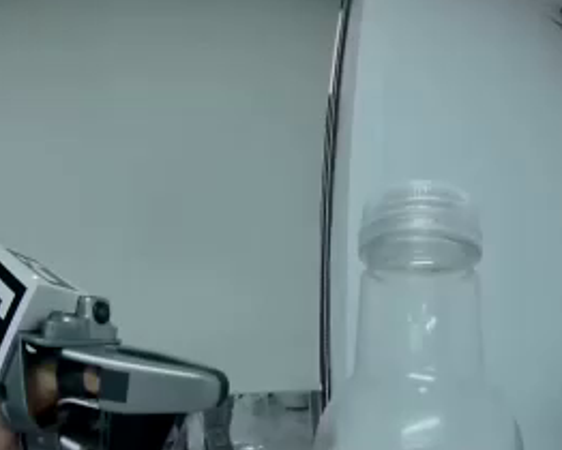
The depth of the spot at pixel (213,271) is 101.7 cm.
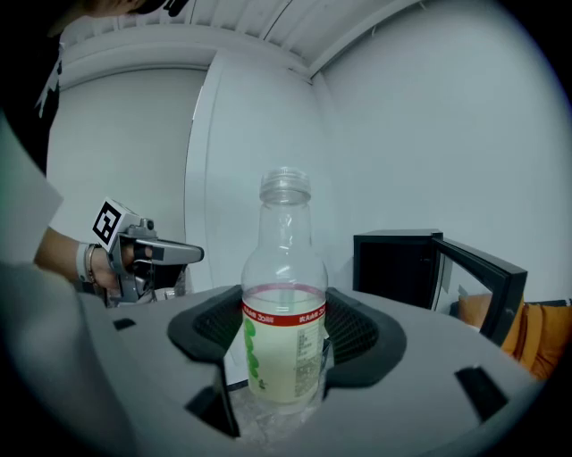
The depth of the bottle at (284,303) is 7.2 cm.
